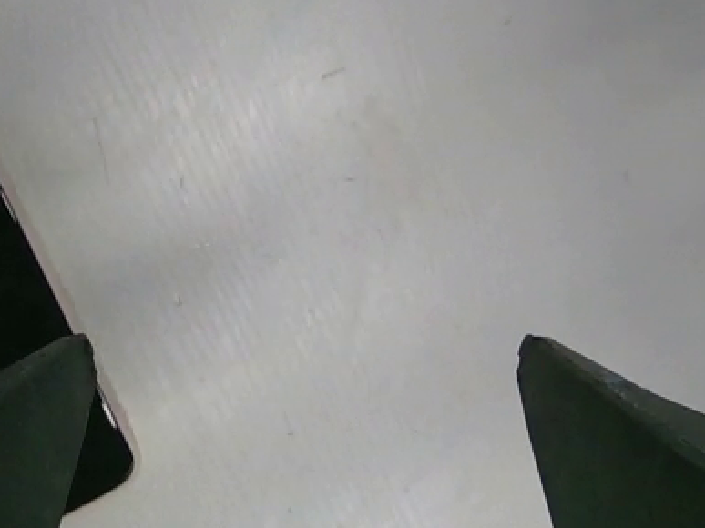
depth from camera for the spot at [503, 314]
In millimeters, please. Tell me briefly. The depth of the spot at [503, 314] is 337 mm.
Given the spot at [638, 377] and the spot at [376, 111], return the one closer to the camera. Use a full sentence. Comparing the spot at [638, 377] and the spot at [376, 111], the smaller distance from the camera belongs to the spot at [376, 111].
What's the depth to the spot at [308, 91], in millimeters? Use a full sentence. From where the picture was taken, the spot at [308, 91] is about 279 mm away.
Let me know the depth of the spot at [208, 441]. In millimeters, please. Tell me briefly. The spot at [208, 441] is at a depth of 288 mm.
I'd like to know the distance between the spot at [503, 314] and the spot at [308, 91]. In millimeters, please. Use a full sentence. The real-world distance between the spot at [503, 314] and the spot at [308, 91] is approximately 138 mm.
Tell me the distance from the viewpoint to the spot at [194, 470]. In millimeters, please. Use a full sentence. The spot at [194, 470] lies at roughly 287 mm from the camera.
